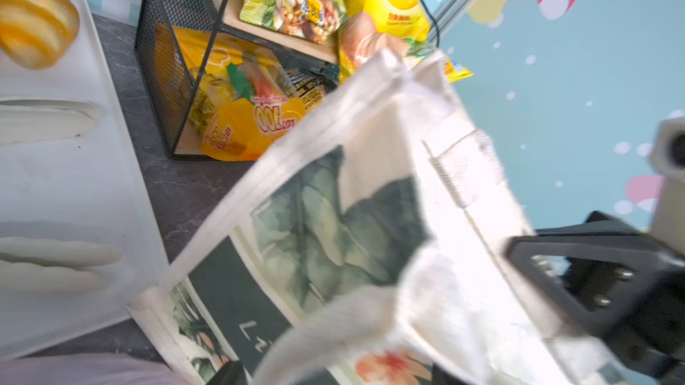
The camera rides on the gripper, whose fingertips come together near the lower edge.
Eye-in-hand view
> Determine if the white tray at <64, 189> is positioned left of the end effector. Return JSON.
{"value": true}
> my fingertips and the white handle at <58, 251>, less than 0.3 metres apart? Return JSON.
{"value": true}
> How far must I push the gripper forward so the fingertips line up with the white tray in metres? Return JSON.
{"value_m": 0.171}
